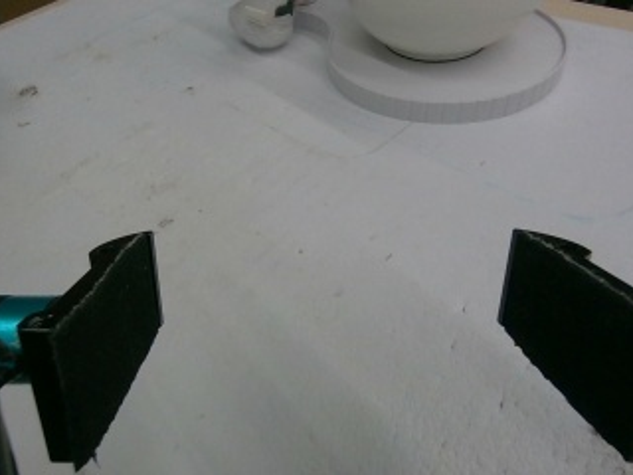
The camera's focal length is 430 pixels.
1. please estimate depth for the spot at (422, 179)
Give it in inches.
10 inches
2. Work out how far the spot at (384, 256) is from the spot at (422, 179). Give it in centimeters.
6 centimeters
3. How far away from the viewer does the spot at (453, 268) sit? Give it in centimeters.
20 centimeters
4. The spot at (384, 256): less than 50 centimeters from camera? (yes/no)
yes
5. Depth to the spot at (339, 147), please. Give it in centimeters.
27 centimeters
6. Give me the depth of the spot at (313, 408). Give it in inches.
6 inches
